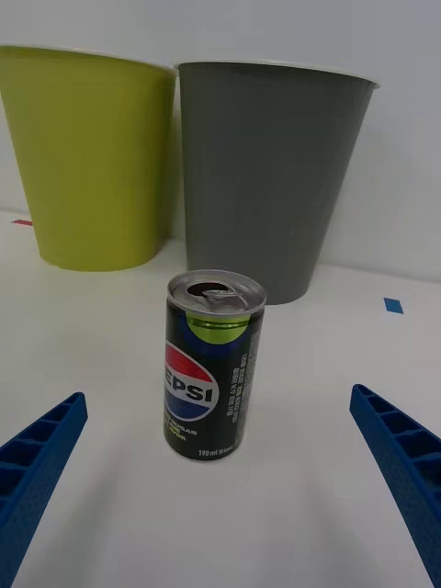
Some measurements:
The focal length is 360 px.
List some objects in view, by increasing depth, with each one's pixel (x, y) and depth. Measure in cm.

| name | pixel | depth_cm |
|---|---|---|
| black pepsi can | [214, 321] | 17.0 |
| gray trash bin | [267, 147] | 31.3 |
| yellow trash bin | [89, 132] | 36.1 |

